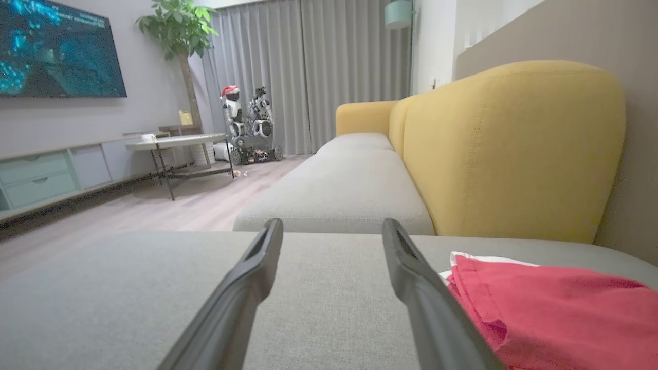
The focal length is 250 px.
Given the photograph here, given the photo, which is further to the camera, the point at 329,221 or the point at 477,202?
the point at 329,221

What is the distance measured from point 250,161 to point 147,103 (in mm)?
1262

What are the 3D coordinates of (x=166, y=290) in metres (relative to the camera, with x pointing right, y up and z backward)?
(-0.223, -0.115, -0.341)

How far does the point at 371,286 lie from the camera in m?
0.323

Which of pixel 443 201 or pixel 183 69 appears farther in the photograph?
pixel 183 69

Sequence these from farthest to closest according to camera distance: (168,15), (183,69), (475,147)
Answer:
1. (183,69)
2. (168,15)
3. (475,147)

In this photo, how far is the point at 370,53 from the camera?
10.795ft

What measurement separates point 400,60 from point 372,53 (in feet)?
1.215

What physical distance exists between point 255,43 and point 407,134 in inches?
124.04

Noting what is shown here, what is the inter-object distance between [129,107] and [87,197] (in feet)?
3.265

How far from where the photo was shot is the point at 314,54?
11.156 feet

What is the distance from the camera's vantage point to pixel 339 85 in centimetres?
347.3

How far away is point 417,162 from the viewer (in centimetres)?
101.9

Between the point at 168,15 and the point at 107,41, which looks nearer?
the point at 107,41

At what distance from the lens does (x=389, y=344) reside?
0.799 ft

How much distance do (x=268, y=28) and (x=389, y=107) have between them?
213.3 cm

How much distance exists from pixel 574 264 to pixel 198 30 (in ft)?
12.270

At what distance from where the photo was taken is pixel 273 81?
3592 mm

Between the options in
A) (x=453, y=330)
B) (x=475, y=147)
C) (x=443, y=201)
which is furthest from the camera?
(x=443, y=201)

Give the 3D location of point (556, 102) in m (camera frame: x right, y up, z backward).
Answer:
(0.412, 0.189, -0.448)

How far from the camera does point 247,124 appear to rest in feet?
11.796

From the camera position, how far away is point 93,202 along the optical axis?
6.788ft

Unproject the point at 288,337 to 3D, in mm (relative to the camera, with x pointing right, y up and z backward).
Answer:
(-43, -134, -256)
